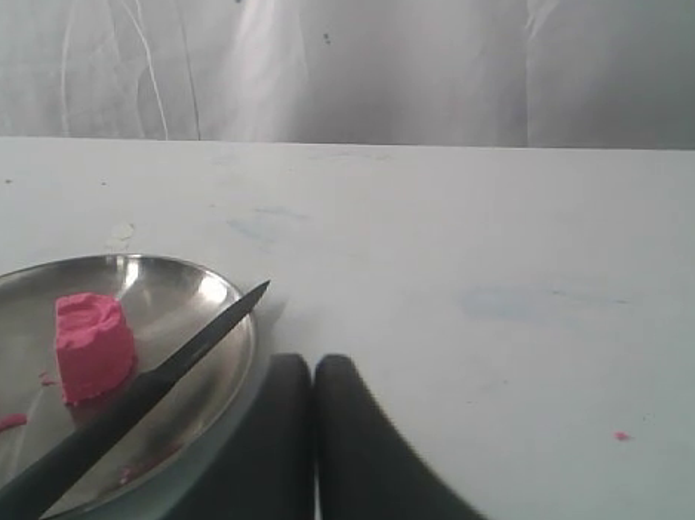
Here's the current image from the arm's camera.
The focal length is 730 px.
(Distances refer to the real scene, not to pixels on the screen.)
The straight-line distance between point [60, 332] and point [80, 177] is 34.9 centimetres.
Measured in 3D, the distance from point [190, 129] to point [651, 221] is 57.3 centimetres.
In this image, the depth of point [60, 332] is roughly 43.4 centimetres.
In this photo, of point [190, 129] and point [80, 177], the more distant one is point [190, 129].
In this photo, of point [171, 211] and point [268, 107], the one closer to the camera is point [171, 211].
